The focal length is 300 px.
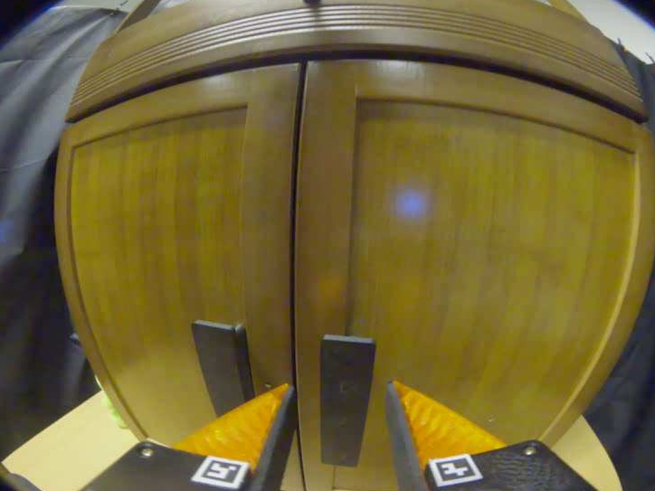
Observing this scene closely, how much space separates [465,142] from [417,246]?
2.67 inches

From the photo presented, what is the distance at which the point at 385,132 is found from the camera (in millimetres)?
134

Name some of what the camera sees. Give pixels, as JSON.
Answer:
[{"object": "dark upright handle", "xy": [346, 398]}]

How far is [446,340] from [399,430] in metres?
0.08

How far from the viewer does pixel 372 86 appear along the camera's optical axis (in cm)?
12.9

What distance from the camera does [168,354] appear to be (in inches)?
7.75

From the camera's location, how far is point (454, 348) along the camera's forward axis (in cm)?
15.3

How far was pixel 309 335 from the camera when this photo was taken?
0.17 m

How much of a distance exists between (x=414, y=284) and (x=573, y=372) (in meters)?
0.16

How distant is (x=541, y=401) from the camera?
0.15 metres

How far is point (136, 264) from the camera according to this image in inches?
7.21

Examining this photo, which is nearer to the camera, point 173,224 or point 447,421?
point 447,421

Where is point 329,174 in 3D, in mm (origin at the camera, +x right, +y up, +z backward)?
(1, 41, -143)

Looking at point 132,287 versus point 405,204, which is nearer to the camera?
point 405,204

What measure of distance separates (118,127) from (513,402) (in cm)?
38.2

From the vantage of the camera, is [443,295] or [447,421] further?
[443,295]

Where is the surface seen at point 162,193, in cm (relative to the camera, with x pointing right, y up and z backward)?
(-10.8, 4.1, -16.5)

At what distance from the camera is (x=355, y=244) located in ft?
0.49
